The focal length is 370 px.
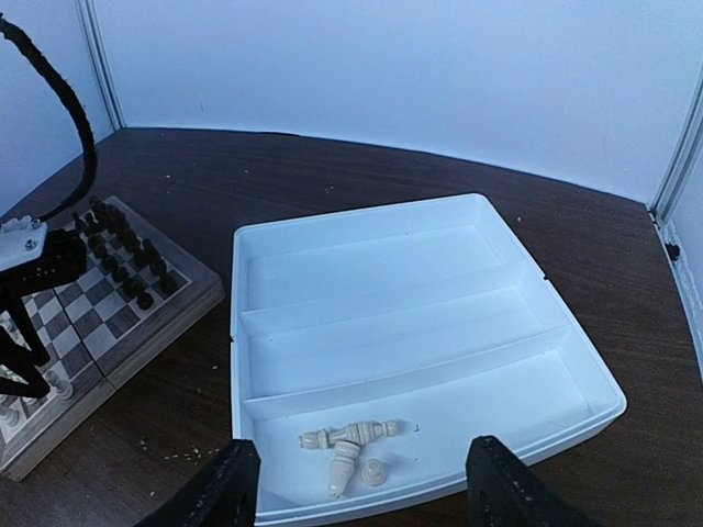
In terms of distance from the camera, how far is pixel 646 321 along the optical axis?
0.31 metres

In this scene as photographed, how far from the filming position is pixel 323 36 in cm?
51.6

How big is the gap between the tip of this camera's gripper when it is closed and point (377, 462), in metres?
0.16

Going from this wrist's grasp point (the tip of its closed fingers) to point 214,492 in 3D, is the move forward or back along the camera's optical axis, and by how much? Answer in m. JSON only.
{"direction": "back", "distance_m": 0.028}

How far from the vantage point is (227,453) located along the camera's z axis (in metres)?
0.08

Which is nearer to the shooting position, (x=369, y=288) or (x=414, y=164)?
(x=369, y=288)

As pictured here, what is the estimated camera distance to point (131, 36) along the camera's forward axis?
2.003ft

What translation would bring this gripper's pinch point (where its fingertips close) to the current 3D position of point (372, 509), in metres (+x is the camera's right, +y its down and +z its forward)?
(0.008, 0.093, 0.095)

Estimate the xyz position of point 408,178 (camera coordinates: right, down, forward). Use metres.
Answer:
(0.070, -0.113, 0.502)

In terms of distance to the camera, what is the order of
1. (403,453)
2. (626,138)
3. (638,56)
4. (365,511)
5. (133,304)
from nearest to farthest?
(365,511)
(403,453)
(133,304)
(638,56)
(626,138)

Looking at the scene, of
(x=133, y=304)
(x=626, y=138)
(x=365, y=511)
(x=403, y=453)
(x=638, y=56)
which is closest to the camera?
(x=365, y=511)

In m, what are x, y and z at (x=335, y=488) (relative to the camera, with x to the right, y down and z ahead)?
(-0.014, 0.146, 0.209)

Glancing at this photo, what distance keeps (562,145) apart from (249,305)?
49.6 centimetres

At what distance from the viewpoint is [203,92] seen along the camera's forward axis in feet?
2.15

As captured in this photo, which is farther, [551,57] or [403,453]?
[551,57]

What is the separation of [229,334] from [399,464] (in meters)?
0.18

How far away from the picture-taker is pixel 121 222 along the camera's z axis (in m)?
0.36

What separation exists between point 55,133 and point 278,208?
65.0 cm

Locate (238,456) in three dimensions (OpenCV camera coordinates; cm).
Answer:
(-2.9, 4.8, 8.0)

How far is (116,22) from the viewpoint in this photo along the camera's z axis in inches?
23.36

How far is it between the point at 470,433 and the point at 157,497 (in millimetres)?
234

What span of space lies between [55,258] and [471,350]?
310mm

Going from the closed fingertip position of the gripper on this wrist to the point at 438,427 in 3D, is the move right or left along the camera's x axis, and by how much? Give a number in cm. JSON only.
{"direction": "right", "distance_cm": 5.7}

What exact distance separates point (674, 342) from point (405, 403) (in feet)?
0.97

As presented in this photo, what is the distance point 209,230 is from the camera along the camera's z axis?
43.0 centimetres

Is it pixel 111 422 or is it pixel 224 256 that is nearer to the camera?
pixel 111 422

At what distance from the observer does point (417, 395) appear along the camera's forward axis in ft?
0.87
